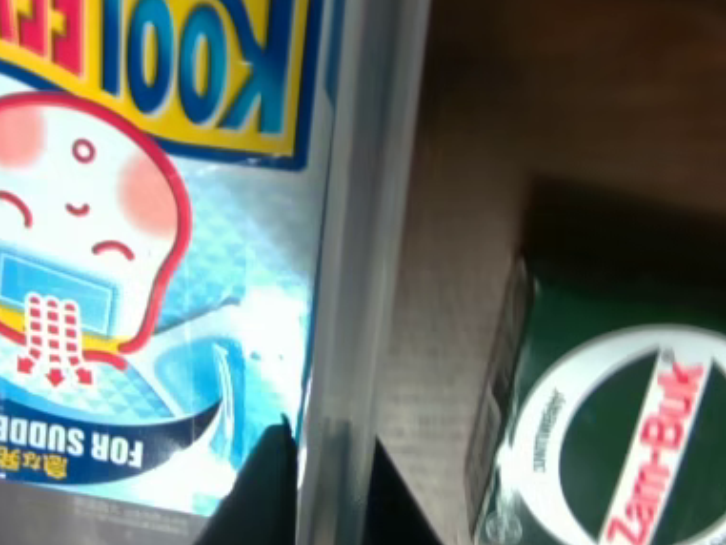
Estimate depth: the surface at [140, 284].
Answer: 13.1 centimeters
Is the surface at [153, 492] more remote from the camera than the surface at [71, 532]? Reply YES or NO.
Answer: NO
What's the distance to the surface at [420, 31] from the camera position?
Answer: 13.6 centimeters
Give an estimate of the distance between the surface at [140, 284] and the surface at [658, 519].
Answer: 12.0 centimeters
